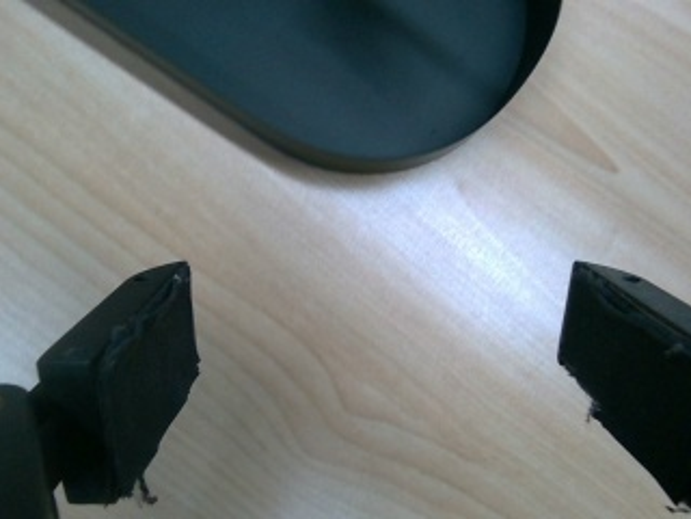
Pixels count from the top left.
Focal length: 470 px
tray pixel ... (333, 65)
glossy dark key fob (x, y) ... glossy dark key fob not found
